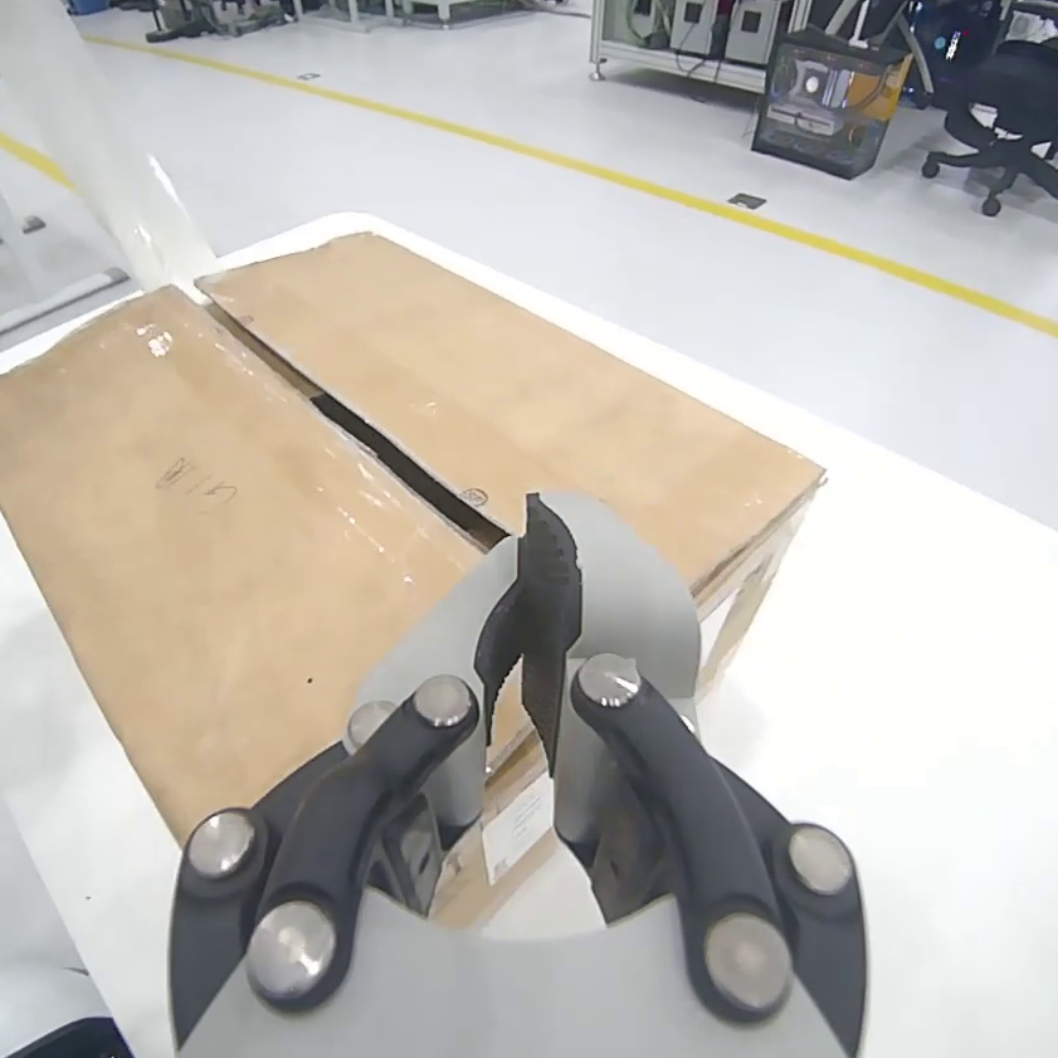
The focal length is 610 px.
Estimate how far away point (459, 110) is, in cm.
287.7
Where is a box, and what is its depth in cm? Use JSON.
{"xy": [234, 497], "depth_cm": 22.6}
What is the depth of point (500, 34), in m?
3.870
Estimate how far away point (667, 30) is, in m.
2.965
